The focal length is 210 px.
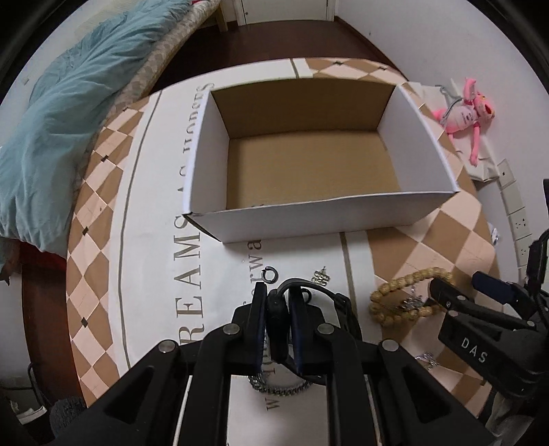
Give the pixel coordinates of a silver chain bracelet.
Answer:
(278, 389)

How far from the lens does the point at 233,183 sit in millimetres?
191

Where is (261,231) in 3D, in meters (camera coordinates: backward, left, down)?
(-0.152, 0.011, -0.001)

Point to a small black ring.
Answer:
[270,274]

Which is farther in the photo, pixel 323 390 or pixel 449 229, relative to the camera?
pixel 449 229

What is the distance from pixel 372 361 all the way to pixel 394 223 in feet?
0.432

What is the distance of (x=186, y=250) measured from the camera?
0.584 ft

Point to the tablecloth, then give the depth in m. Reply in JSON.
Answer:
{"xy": [154, 274], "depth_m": 0.173}

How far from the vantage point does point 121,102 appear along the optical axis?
0.305 metres

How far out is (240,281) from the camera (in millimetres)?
167

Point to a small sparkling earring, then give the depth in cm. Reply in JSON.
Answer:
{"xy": [321, 277], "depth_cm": 16.3}

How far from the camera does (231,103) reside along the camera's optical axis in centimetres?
16.5

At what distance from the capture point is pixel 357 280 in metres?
0.160

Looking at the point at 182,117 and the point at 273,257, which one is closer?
the point at 273,257

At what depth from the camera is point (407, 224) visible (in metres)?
0.165

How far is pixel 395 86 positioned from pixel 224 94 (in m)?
0.161

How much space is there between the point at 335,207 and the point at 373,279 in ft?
0.266

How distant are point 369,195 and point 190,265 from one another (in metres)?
0.151

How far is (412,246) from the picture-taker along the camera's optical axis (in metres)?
0.163

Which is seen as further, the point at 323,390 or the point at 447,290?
the point at 323,390

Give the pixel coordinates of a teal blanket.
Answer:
(69, 120)

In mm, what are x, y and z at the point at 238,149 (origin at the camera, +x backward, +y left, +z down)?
(-202, 39, -86)

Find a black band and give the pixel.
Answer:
(280, 302)
